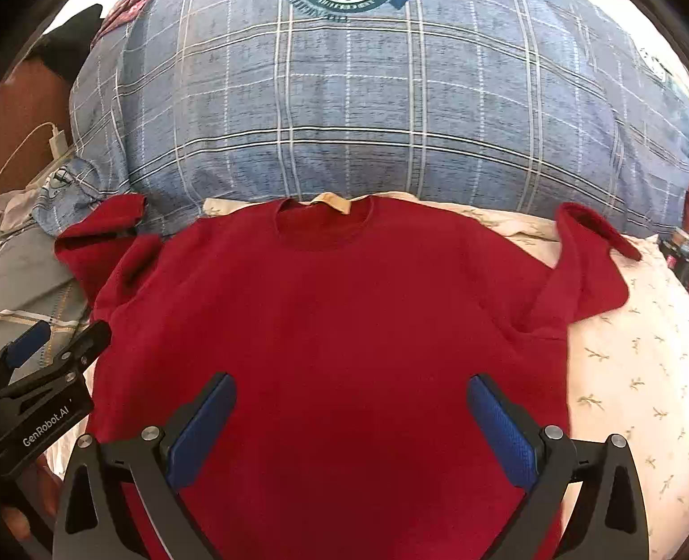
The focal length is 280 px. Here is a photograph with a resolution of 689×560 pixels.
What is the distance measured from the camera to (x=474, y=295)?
191 millimetres

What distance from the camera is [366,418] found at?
133 millimetres

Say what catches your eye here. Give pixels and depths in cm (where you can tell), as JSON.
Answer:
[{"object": "big blue plaid pillow", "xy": [345, 121], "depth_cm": 27.5}, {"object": "red T-shirt", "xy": [345, 327], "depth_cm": 17.5}, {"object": "grey patterned blanket", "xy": [27, 274]}]

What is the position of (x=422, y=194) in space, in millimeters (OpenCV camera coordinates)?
(94, -105, 314)

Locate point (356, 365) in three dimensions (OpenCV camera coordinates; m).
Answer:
(0.007, 0.050, 0.156)

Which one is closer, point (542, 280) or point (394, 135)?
point (542, 280)

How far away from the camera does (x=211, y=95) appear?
26.2 cm

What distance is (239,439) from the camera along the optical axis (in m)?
0.127

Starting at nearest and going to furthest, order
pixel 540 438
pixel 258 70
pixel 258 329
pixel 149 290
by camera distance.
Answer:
1. pixel 540 438
2. pixel 258 329
3. pixel 149 290
4. pixel 258 70

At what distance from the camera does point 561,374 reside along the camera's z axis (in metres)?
0.124

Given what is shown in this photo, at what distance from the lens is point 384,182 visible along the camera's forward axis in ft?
1.013

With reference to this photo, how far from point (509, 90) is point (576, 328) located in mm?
281

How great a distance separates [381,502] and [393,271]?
6.31 inches

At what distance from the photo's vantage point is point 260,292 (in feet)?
0.666

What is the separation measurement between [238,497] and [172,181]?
1.226 ft

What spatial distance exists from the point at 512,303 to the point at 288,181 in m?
0.273

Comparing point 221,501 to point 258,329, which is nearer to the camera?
point 221,501

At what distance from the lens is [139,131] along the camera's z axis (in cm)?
28.1
